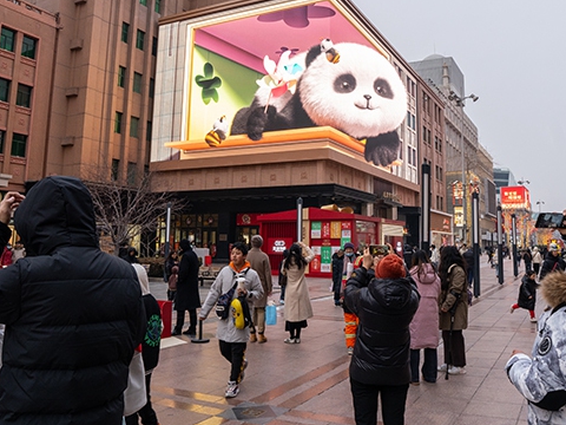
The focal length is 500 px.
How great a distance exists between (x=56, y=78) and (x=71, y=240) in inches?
1526

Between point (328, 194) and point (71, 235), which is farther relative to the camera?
point (328, 194)

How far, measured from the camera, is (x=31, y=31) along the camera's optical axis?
35066mm

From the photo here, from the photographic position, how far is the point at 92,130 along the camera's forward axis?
120 feet

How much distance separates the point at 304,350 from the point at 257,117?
27953 millimetres

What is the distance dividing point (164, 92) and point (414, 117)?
89.0ft

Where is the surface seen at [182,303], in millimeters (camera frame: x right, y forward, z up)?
(-1992, 10674, -1818)

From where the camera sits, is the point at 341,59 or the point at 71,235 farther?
the point at 341,59

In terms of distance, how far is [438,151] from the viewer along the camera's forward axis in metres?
63.3

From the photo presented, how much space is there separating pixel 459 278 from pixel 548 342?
17.0 ft

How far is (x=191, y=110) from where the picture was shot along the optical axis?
37.3 metres

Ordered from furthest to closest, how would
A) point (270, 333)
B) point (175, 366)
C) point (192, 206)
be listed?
point (192, 206)
point (270, 333)
point (175, 366)

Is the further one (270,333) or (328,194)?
(328,194)

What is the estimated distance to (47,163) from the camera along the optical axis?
120 ft

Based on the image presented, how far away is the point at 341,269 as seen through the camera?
51.6 feet

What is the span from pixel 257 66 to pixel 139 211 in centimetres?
1340

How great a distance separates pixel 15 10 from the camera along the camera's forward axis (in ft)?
112

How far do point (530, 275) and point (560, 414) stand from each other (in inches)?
331

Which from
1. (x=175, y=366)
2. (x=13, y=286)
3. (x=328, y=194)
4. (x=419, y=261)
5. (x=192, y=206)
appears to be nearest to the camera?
(x=13, y=286)

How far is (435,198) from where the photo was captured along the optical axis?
60296 millimetres

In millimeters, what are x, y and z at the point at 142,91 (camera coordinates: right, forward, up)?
(-10973, 40471, 9723)

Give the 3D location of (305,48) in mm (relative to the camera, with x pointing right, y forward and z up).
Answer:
(1746, 34931, 11705)

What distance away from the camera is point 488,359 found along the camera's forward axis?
27.3 feet
